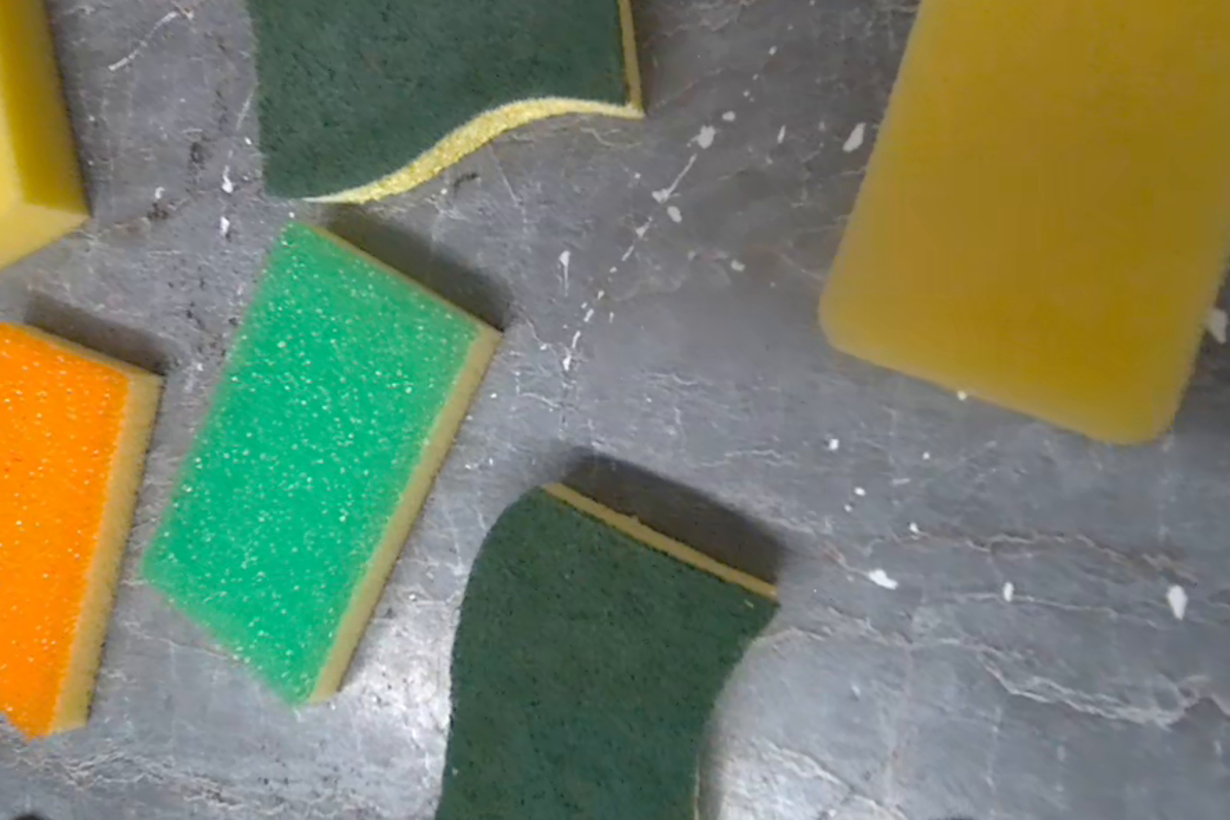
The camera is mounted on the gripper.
- If someone at the camera is told to take the rightmost of the two, which do they pick, the bright green sponge at (355, 366) or the orange sponge at (50, 412)?
- the bright green sponge
- Suppose the image were accidentally flipped horizontally. Would the orange sponge at (50, 412) then show up to the right or left of the bright green sponge at (355, 366)?
- right
